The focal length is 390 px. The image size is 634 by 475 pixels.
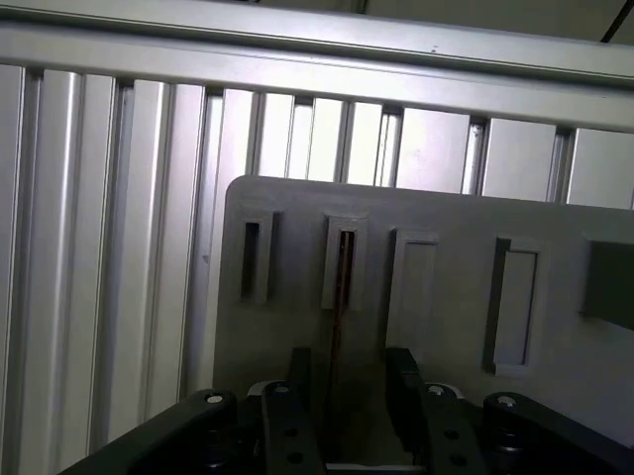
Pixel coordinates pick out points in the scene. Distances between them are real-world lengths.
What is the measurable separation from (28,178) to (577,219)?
243 millimetres

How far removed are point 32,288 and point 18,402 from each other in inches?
2.12

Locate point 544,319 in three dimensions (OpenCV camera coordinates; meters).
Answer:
(0.099, 0.034, 0.169)

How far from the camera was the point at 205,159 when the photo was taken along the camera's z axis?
175mm

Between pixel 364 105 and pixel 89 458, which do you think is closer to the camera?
pixel 89 458

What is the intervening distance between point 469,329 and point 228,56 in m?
0.16

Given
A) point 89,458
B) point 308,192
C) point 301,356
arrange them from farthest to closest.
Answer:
1. point 308,192
2. point 301,356
3. point 89,458

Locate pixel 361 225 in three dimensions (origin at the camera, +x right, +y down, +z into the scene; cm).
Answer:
(1.7, -0.6, 15.1)

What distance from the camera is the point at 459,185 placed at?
17.4cm

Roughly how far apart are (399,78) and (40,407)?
22.2 centimetres

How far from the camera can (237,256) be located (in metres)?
0.15

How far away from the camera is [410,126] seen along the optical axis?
173mm

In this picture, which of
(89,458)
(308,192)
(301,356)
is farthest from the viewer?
(308,192)

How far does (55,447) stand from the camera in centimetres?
18.0

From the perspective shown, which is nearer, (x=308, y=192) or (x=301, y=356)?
(x=301, y=356)

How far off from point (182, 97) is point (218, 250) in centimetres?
7.0

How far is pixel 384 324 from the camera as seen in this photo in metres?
0.17

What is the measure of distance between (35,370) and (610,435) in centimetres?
26.4

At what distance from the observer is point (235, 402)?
0.10m

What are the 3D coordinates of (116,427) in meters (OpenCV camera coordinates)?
(-0.094, 0.086, 0.180)

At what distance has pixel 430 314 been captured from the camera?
16.9cm

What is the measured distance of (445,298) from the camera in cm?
16.9
